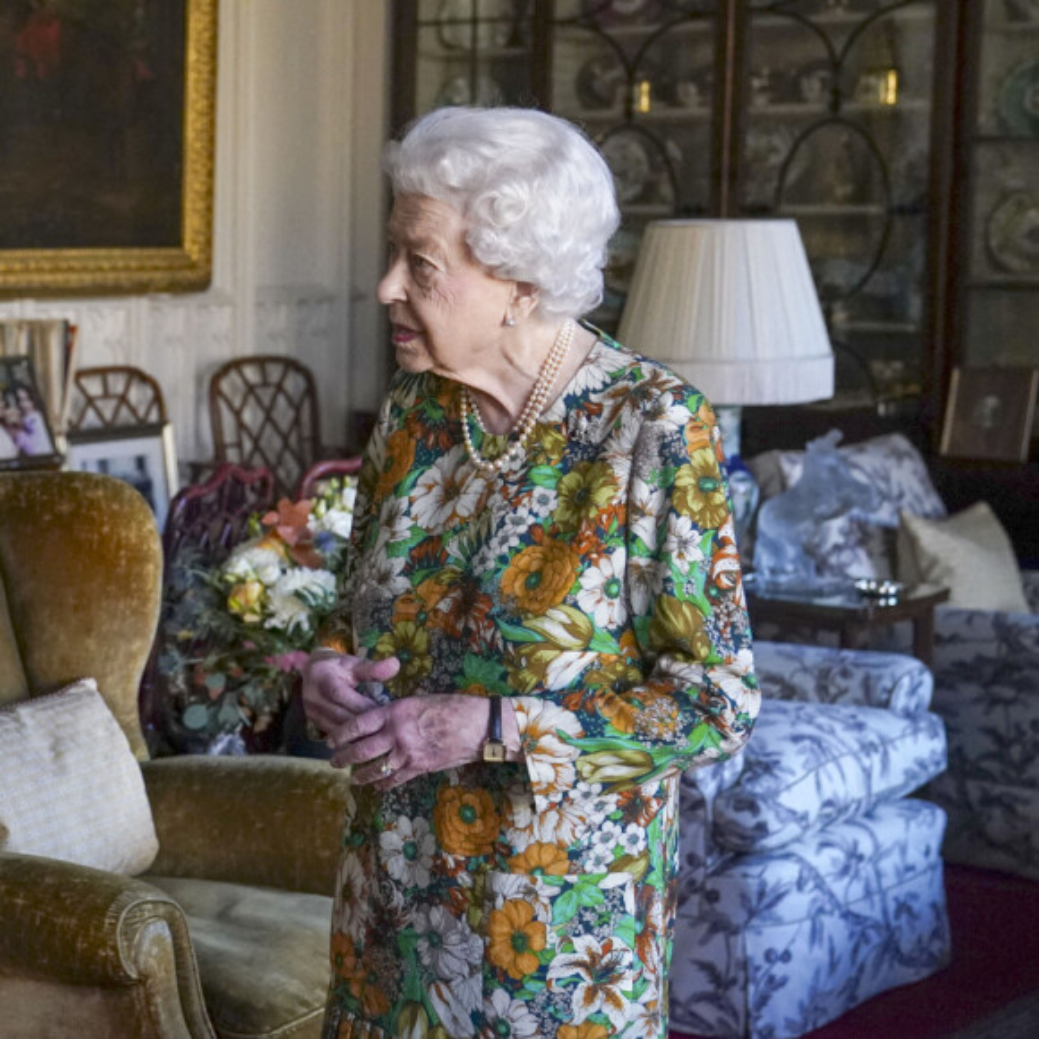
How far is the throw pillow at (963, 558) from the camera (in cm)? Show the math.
Edges: (897, 561), (1017, 562)
Real size ≈ 30.1 cm
Apparent size = √((1017 - 897)² + (562 - 561)²) = 120 px
Focal length ≈ 1900 px
Distance = focal length · real size / apparent size = 1900 · 30.1 / 120 = 476.6 cm
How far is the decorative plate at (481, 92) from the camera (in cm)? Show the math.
Edges: (437, 96), (502, 95)
Real size ≈ 21.9 cm
Apparent size = √((502 - 437)² + (96 - 95)²) = 65 px
Distance = focal length · real size / apparent size = 1900 · 21.9 / 65 = 640.2 cm
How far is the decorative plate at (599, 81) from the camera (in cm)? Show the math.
Edges: (599, 53), (599, 110)
Real size ≈ 18.5 cm
Apparent size = 110 - 53 = 57 px
Distance = focal length · real size / apparent size = 1900 · 18.5 / 57 = 616.7 cm
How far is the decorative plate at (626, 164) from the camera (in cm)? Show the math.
Edges: (614, 134), (638, 197)
Real size ≈ 21.8 cm
Apparent size = √((638 - 614)² + (197 - 134)²) = 67 px
Distance = focal length · real size / apparent size = 1900 · 21.8 / 67 = 618.2 cm
